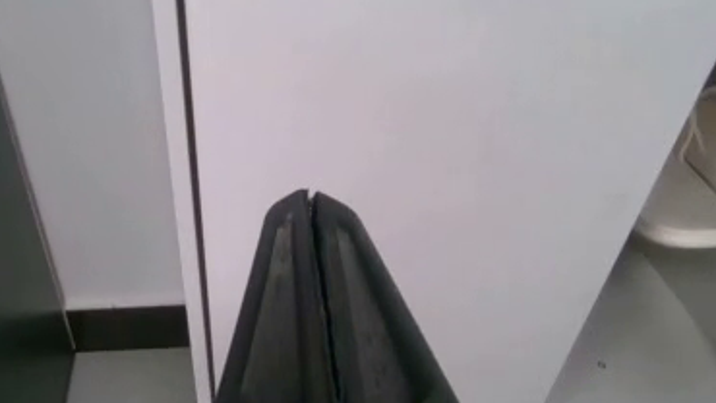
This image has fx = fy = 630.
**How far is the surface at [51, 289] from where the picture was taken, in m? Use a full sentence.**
The distance between the lens and the surface at [51, 289] is 0.604 m.

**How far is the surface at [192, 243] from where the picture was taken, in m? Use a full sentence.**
The distance between the lens and the surface at [192, 243] is 0.299 m.

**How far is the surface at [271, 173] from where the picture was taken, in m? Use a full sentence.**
The distance between the lens and the surface at [271, 173] is 0.285 m.

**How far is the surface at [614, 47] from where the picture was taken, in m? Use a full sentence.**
The distance between the lens and the surface at [614, 47] is 0.287 m.

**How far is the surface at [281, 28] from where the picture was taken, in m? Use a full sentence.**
The distance between the lens and the surface at [281, 28] is 0.244 m.

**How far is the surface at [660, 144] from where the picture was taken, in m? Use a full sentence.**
The distance between the lens and the surface at [660, 144] is 0.327 m.

